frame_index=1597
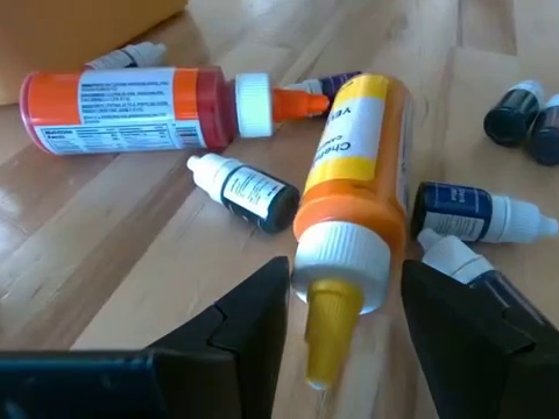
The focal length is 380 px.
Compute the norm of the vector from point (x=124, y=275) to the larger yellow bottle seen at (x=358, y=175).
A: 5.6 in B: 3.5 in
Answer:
B
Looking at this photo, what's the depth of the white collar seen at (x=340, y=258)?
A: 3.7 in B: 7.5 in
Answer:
A
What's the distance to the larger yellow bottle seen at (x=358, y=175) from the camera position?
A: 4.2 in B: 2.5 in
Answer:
A
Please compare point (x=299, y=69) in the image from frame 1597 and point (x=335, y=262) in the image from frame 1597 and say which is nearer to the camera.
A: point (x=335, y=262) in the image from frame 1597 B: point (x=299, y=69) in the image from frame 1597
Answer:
A
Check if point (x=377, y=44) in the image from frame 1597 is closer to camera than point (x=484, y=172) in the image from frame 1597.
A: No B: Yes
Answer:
A
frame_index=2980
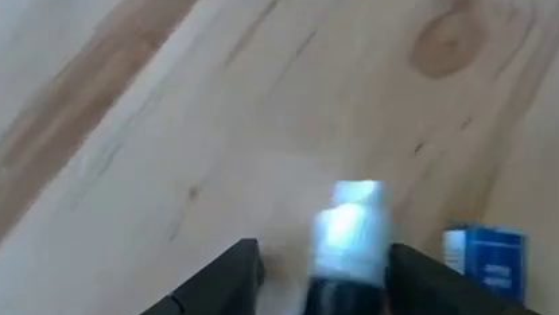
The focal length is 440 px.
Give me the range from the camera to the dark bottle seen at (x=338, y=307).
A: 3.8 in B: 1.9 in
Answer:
A
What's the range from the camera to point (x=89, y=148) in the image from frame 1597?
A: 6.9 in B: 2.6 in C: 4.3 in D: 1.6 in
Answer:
A
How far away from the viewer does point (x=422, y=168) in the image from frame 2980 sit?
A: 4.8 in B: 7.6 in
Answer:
A
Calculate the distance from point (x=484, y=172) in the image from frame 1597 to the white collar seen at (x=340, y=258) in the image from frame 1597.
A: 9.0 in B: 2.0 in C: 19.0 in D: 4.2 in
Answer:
D
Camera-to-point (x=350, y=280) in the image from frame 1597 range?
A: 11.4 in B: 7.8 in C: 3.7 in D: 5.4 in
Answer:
C
